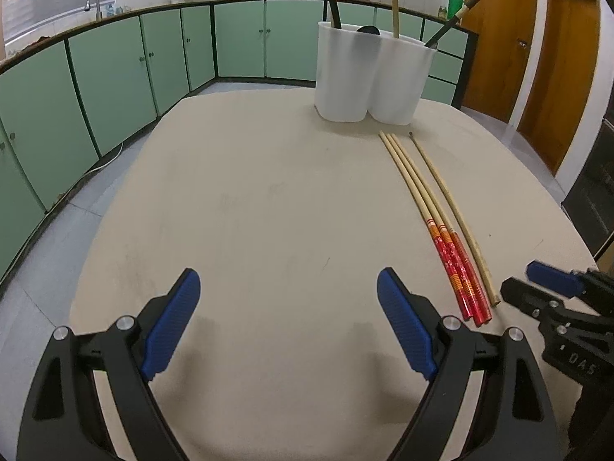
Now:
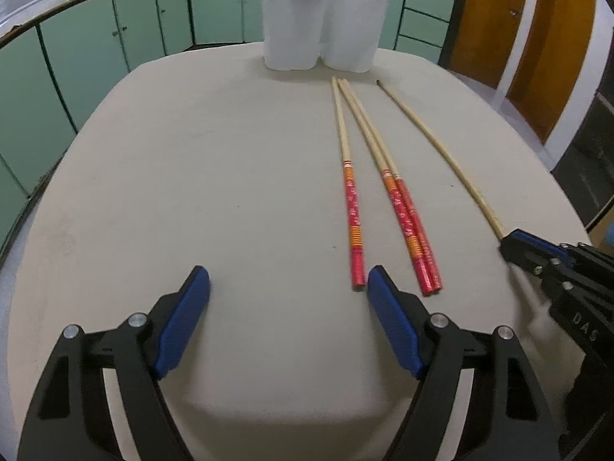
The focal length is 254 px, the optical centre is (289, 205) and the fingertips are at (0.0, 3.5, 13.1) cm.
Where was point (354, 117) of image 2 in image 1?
[401, 173]
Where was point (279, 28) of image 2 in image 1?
[336, 82]
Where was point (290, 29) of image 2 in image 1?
[347, 83]
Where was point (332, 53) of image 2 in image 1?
[378, 106]
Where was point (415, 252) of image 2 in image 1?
[458, 288]
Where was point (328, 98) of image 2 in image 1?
[381, 154]
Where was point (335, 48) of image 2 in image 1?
[382, 102]
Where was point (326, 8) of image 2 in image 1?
[379, 65]
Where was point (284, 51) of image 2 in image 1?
[339, 104]
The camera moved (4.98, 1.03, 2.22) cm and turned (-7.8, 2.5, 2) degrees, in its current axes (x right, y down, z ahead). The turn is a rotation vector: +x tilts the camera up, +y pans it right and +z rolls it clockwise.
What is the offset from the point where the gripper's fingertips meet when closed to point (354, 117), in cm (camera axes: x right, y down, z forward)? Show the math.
Match in image 1: (401, 173)
Lens distortion: too large to triangulate
Depth by eye ≈ 21.3 cm
Right of the camera ≈ 5.8 cm
Down from the camera ≈ -7.9 cm
From the fingertips = (right, down, depth) - fingertips = (5.8, -7.9, 21.3) - (0.0, 3.5, 13.1) = (5.8, -11.4, 8.2) cm
Would the fingertips close on that exact spot? no
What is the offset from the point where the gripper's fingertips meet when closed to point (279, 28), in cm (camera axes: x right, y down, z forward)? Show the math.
Match in image 1: (336, 82)
Lens distortion: too large to triangulate
Depth by eye ≈ 22.8 cm
Right of the camera ≈ -1.1 cm
Down from the camera ≈ -19.2 cm
From the fingertips = (right, down, depth) - fingertips = (-1.1, -19.2, 22.8) - (0.0, 3.5, 13.1) = (-1.1, -22.7, 9.7) cm
Would the fingertips close on that exact spot? no
